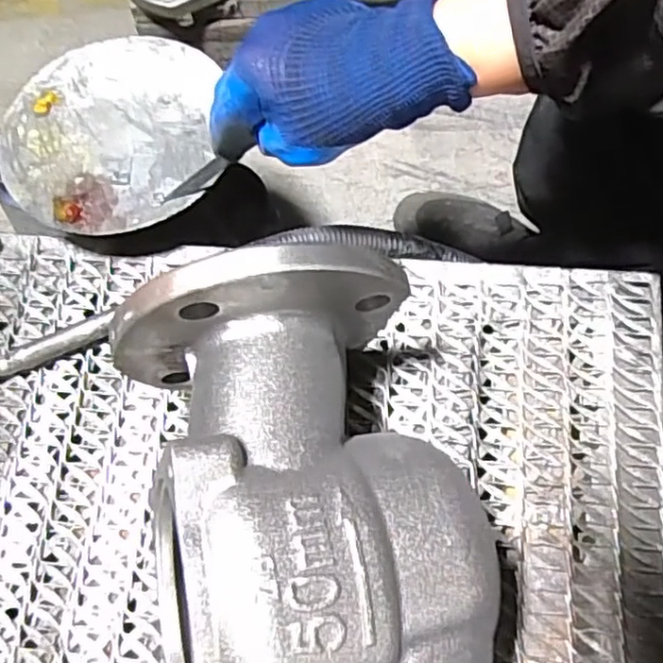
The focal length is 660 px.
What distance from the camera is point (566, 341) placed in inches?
16.97

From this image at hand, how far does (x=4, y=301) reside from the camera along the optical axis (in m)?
0.467

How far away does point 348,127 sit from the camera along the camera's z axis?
33.5cm

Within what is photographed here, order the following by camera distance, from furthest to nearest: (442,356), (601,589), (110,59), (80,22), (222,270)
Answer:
(80,22)
(110,59)
(442,356)
(601,589)
(222,270)

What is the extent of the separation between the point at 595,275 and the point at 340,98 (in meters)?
0.218

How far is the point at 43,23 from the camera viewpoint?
2.630 feet

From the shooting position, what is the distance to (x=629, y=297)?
432 millimetres

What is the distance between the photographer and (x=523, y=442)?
16.22 inches

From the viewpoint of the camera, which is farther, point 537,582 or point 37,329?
point 37,329

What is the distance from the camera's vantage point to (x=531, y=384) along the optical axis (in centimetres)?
42.5

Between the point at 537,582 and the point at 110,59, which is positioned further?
the point at 110,59

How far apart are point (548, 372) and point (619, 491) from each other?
8.3cm

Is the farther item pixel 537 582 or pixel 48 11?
pixel 48 11

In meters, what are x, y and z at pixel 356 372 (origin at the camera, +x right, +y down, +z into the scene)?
(0.017, 0.027, 0.433)

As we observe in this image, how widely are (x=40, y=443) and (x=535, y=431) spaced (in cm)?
31.8

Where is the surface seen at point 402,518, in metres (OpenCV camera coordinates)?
(0.030, 0.078, 0.277)

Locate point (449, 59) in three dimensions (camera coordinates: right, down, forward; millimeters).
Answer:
(53, -124, 297)

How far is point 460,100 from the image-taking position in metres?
0.317

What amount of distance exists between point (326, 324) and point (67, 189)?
226mm

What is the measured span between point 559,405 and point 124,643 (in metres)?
0.299

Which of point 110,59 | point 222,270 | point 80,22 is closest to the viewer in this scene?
point 222,270

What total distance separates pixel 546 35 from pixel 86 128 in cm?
32.2

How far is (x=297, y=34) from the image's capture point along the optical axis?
0.334 meters
